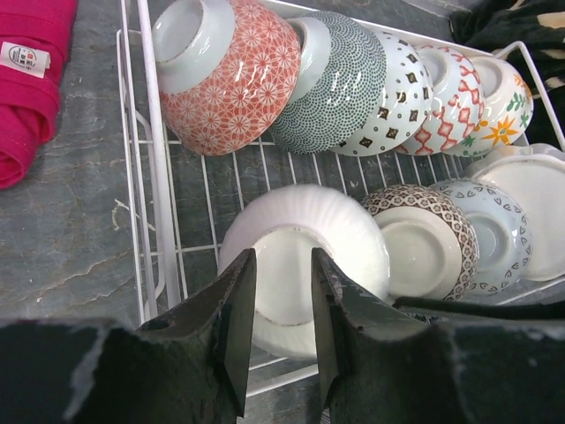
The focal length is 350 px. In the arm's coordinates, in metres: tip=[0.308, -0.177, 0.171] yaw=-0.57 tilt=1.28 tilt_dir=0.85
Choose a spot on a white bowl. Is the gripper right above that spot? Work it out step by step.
White bowl: at (499, 220)
Where the gripper would land: (198, 296)
Gap right in the image: about 0.207 m
Gap up in the image: about 0.055 m
Image right, in the arm's axes = (cos(yaw), sin(yaw)) = (cos(-0.57), sin(-0.57)) = (0.842, -0.540)
Image up, in the arm's axes = (-sin(yaw), cos(yaw)) = (0.540, 0.842)
Move = gap right * image right + gap up * image up = 0.207 * (0.842, -0.540) + 0.055 * (0.540, 0.842) = (0.204, -0.065) m
Goal = tip + move = (0.308, -0.177) + (0.204, -0.065) = (0.512, -0.242) m
Distance to move = sqrt(0.204^2 + (-0.065)^2) = 0.214 m
Lined up (within 0.02 m)? 0.214 >= 0.02, so no
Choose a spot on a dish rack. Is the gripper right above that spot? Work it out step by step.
Dish rack: at (169, 249)
Where the gripper would land: (198, 296)
Gap right in the image: about -0.045 m
Gap up in the image: about 0.001 m
Image right, in the arm's axes = (cos(yaw), sin(yaw)) = (cos(-0.57), sin(-0.57)) = (0.842, -0.540)
Image up, in the arm's axes = (-sin(yaw), cos(yaw)) = (0.540, 0.842)
Move = gap right * image right + gap up * image up = -0.045 * (0.842, -0.540) + 0.001 * (0.540, 0.842) = (-0.037, 0.025) m
Goal = tip + move = (0.308, -0.177) + (-0.037, 0.025) = (0.271, -0.152) m
Distance to move = sqrt((-0.037)^2 + 0.025^2) = 0.045 m
Lined up (within 0.02 m)? 0.045 >= 0.02, so no
